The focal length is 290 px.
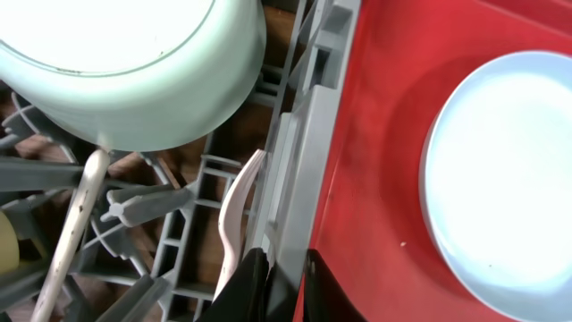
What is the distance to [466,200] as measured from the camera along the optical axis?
204 mm

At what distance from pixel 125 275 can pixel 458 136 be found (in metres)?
0.24

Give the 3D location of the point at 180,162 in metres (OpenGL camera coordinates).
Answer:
(-0.067, 0.000, -0.181)

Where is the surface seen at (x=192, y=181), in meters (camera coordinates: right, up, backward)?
(-0.059, -0.012, -0.182)

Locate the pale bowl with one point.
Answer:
(134, 72)

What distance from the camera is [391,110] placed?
0.684 feet

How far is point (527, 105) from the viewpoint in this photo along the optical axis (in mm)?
216

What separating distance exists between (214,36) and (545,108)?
246mm

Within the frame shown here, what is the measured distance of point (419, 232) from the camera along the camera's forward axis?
20.5cm

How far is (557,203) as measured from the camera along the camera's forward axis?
0.702 ft

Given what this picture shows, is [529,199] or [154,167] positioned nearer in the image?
[154,167]

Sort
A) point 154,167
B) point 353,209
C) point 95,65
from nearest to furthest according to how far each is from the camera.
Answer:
point 95,65, point 154,167, point 353,209

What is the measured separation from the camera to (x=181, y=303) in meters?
0.18

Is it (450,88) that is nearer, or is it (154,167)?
(154,167)

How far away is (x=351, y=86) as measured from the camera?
20.3cm

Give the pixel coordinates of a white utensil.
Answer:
(238, 210)

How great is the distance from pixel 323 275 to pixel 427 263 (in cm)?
16.6

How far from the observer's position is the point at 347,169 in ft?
0.66

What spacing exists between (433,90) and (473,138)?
4.4 cm
